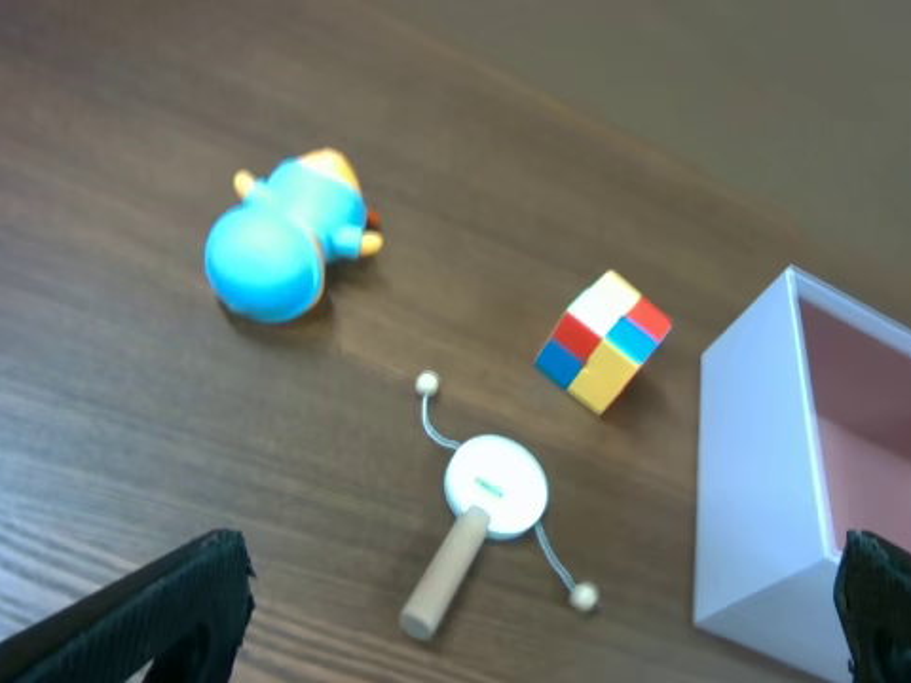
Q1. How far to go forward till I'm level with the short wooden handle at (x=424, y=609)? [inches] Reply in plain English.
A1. Depth-wise, along the approach, the short wooden handle at (x=424, y=609) lies in front of the fingers by 3.7in.

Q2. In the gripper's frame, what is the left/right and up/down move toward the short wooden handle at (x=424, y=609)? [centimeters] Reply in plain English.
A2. In the tool frame, pointing the fingers straight at the short wooden handle at (x=424, y=609) calls for a shift of 4.6cm left and 12.2cm down.

